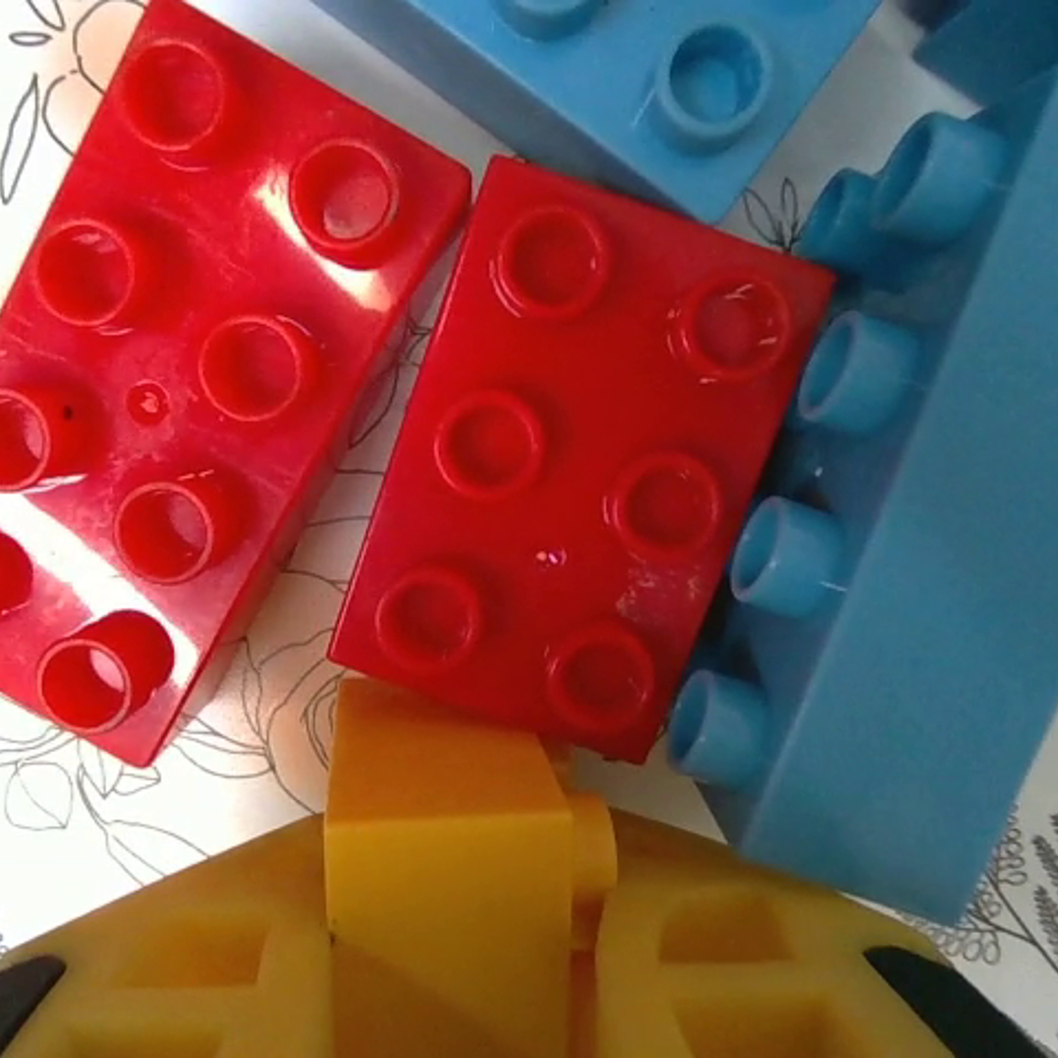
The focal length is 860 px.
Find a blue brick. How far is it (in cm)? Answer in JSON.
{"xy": [935, 545], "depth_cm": 6.4}
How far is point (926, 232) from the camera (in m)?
0.07
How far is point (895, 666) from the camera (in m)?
0.07
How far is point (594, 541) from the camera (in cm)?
7.6
